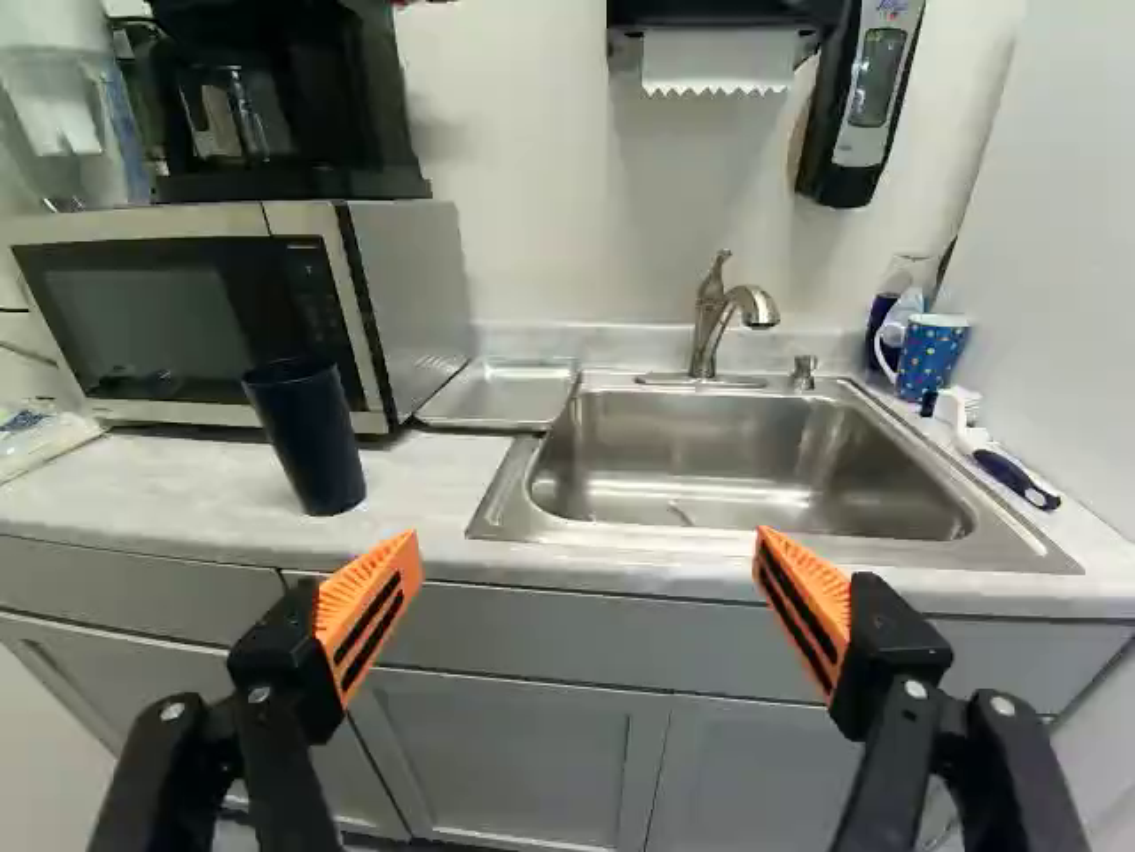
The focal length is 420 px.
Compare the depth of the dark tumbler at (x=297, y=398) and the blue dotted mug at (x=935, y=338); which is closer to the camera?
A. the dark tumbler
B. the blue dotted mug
A
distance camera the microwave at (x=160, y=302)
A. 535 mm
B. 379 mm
A
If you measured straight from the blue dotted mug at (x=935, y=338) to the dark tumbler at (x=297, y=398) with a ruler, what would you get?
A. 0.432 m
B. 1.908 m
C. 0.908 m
C
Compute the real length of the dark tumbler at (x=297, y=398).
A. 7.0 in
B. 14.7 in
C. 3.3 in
A
